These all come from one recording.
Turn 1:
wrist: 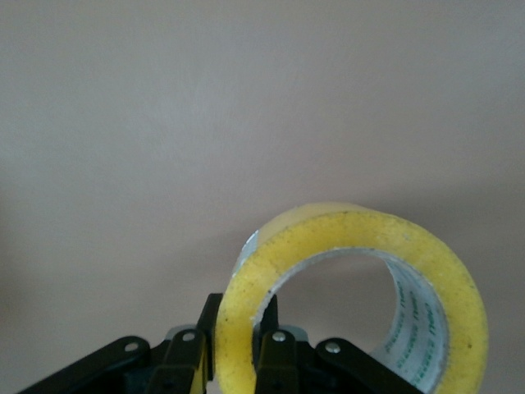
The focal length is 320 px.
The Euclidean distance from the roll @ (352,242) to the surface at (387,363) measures 86 mm.
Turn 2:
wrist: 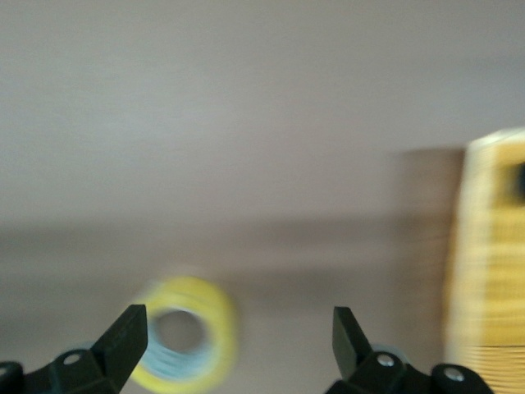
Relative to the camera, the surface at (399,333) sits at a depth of 372 mm.
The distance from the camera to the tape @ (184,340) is 355 mm.
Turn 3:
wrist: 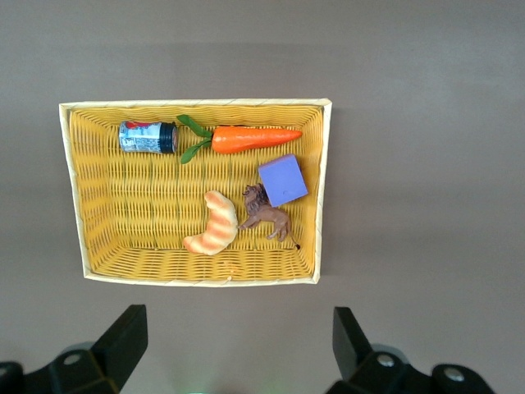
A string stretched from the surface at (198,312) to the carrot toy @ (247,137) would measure 341 mm.
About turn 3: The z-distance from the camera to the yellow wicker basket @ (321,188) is 475 mm.
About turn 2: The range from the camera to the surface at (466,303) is 312 mm.
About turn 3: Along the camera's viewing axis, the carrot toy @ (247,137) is 493 mm out.
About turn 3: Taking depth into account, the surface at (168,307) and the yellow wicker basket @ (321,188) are 364 mm apart.
